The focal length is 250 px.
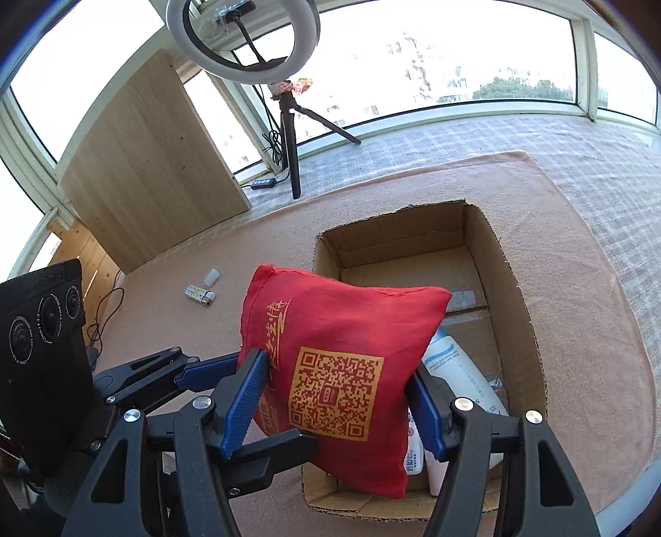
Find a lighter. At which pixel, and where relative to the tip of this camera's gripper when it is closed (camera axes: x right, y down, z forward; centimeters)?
(200, 295), offset (-21.5, -2.1, 24.8)

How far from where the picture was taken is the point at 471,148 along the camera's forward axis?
0.359 meters

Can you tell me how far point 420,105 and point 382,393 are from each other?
1.955 ft

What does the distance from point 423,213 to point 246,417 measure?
9.07 inches

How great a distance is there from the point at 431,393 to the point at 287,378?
0.199ft

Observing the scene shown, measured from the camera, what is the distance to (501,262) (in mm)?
177

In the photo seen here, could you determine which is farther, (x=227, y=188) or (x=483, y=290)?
(x=227, y=188)

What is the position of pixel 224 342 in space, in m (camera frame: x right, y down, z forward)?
(-0.146, 0.076, 0.319)

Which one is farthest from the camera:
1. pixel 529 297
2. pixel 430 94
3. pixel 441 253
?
pixel 430 94

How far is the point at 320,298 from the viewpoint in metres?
0.118

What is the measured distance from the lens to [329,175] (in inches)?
17.57

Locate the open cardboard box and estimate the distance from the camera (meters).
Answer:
(511, 282), 0.163 meters

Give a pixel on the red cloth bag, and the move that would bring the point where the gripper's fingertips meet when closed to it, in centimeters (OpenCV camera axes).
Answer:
[342,379], offset (0.3, 0.0, -3.3)

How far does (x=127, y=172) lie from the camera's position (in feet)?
1.292

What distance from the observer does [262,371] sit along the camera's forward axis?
107mm

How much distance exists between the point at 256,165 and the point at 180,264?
0.980 ft

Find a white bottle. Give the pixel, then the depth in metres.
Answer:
[459, 371], 0.169 metres

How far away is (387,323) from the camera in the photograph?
0.348ft

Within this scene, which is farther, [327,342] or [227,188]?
[227,188]

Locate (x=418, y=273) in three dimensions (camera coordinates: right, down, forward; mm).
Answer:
(92, -14, 262)

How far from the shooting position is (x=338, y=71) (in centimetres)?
39.5
